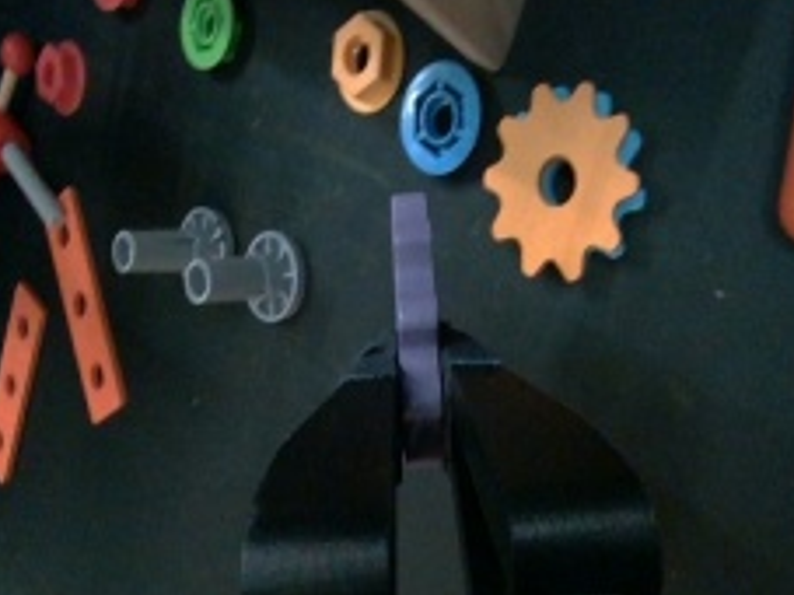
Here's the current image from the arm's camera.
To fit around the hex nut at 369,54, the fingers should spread 1.2 inches.
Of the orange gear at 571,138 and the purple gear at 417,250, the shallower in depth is the purple gear.
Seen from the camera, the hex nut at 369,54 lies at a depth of 9.5 inches.
